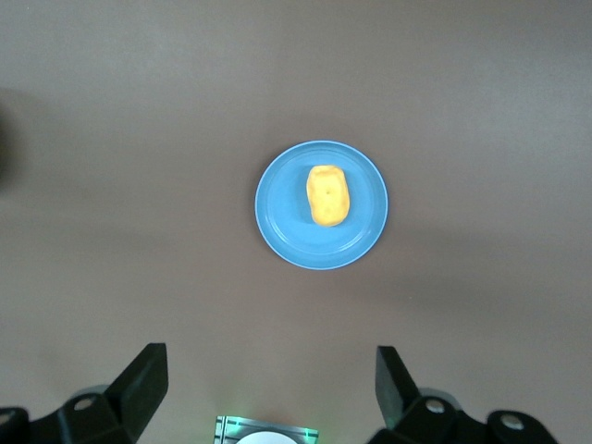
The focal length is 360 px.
- Along the camera axes (x right, y down, z forward), how far is the potato from the camera in each direction? Give signed values in inches.
= (1.6, -1.6, 19.6)
